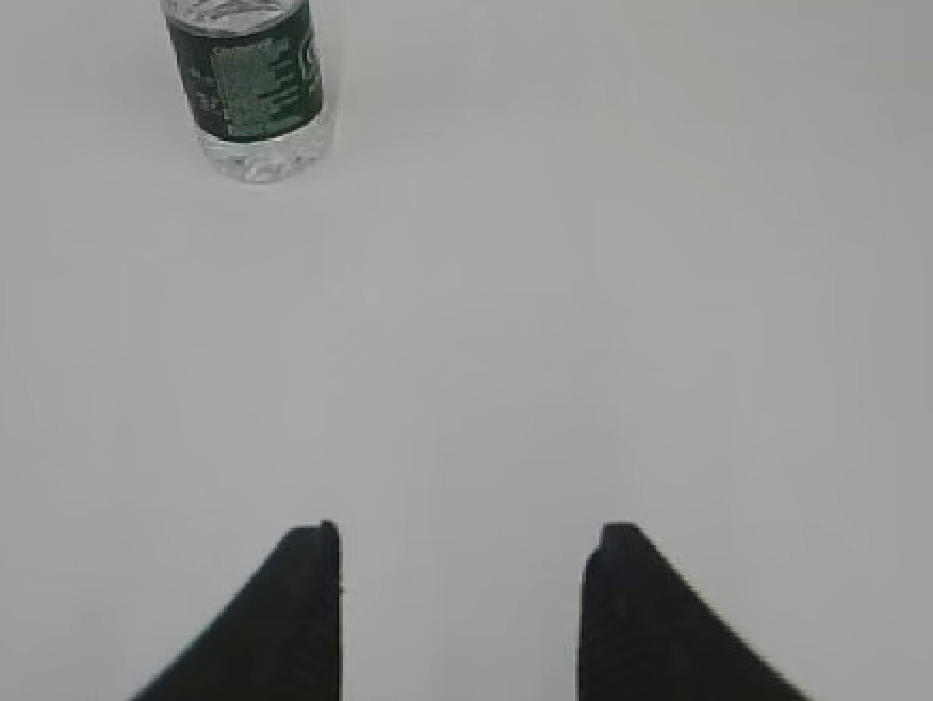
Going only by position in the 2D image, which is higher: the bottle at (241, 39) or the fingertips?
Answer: The bottle at (241, 39).
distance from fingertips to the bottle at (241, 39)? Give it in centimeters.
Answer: Approx. 33.7 centimeters.
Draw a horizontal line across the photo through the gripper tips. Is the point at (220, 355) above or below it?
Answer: Above.
